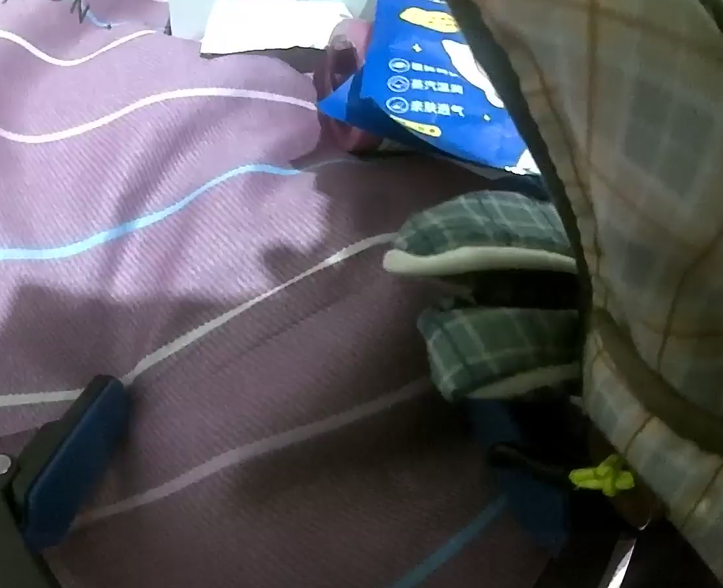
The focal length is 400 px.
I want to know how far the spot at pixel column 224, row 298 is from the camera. Approx. 104 mm
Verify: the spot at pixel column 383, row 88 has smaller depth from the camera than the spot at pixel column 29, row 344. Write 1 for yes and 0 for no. 0
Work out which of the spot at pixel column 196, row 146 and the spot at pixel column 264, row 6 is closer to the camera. The spot at pixel column 196, row 146
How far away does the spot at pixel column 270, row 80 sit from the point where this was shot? Approx. 148 mm
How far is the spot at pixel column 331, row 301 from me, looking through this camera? Approx. 108 mm
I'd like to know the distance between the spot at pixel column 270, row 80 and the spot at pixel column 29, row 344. Approx. 135 mm
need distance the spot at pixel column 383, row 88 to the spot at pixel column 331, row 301 Approx. 70 mm
